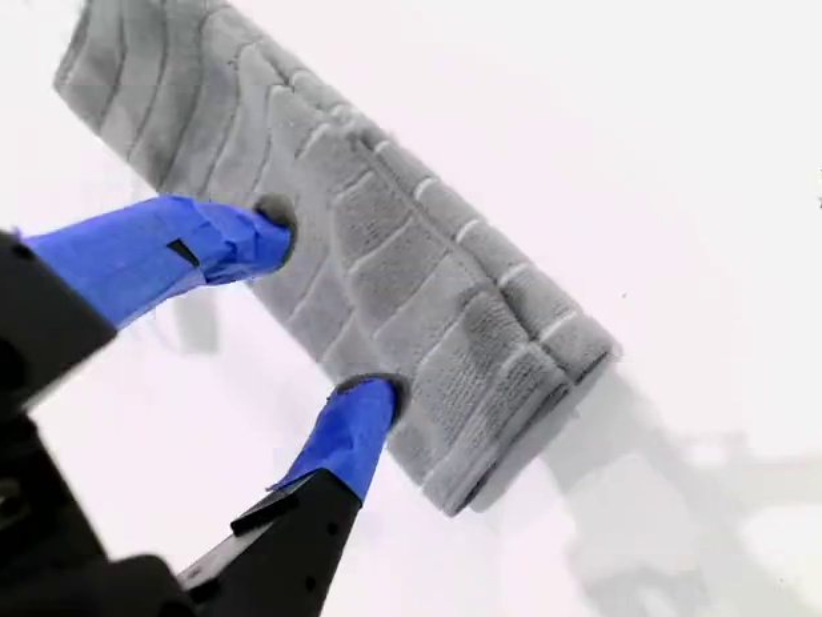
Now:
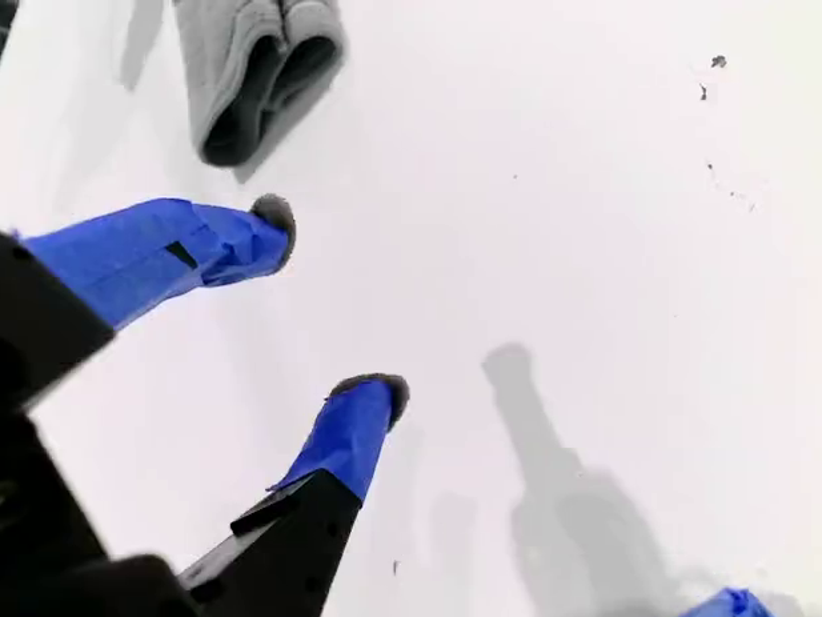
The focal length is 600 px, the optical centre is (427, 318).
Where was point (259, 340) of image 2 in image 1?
hidden
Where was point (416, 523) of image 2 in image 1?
[584, 604]
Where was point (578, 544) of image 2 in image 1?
[764, 591]
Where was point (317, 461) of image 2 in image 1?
on the gripper
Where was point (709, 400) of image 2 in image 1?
out of view
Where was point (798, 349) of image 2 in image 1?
out of view
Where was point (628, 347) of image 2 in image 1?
[767, 413]
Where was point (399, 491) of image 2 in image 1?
[556, 579]
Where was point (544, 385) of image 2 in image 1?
[688, 459]
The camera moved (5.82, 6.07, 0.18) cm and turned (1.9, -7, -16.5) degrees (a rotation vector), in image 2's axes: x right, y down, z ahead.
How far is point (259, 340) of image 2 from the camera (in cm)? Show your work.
Same point in image 1: hidden, so can't triangulate
Estimated depth ≈ 29.6 cm
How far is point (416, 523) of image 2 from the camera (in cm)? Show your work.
Same point in image 1: (584, 604)
Lens distortion: small
Without the rotation = (584, 604) rotated by (-1.9, 7, 16.5) degrees = (571, 684)
Shift in y = 684 − 523 = 161 px
Pixels from centre = 684 − 318 = 366 px
Depth = (focal length × move down − pixels from centre × move ahead) / shift = (600 × 6.07 − 366 × 0.18) / 161 = (3642 − 65.88) / 161 = 3576.12 / 161 = 22.2 cm
